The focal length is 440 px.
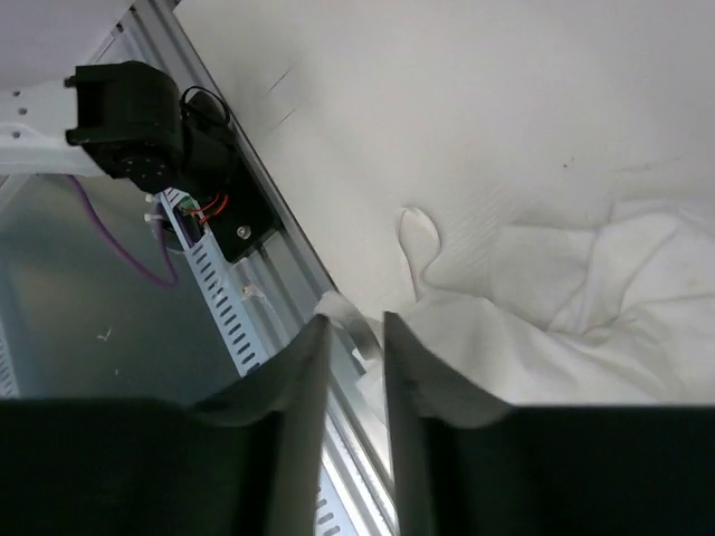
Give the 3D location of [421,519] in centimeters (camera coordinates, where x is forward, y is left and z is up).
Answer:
(7.3, -1.1, -4.1)

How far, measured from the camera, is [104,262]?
0.53 m

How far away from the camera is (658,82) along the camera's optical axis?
0.958ft

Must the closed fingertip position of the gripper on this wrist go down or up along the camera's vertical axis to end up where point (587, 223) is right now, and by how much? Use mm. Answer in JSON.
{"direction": "up", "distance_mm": 52}

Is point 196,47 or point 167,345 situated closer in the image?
point 167,345

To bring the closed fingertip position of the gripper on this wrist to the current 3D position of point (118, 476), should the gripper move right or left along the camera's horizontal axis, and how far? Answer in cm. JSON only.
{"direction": "left", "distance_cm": 1.6}

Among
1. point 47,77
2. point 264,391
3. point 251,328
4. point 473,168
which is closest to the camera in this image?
point 264,391

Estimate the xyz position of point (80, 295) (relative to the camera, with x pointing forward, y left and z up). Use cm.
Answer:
(54.1, 34.8, -2.7)

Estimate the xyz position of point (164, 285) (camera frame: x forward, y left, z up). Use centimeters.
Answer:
(47.6, 21.3, -1.2)

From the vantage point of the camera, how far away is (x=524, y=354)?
308mm

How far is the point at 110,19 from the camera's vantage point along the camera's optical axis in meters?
0.57

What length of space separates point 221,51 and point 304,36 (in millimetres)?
112

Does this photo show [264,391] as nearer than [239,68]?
Yes

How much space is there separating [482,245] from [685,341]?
0.14 metres

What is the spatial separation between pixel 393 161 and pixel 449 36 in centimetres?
11.4

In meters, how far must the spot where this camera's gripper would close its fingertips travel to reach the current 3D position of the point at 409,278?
0.21

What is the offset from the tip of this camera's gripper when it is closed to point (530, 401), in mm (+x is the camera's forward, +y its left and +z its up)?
(152, -121, -71)

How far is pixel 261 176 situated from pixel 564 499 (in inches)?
17.01

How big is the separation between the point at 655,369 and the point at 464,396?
259 millimetres

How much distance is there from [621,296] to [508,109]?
0.16 m

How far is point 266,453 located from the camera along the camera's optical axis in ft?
0.19

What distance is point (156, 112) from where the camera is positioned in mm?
325

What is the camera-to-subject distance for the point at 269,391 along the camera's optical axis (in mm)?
84

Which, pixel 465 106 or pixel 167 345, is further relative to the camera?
pixel 167 345

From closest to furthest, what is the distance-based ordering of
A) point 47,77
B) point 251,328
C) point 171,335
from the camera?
point 251,328, point 171,335, point 47,77

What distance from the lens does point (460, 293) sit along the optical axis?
33.3 cm

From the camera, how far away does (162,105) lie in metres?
0.33
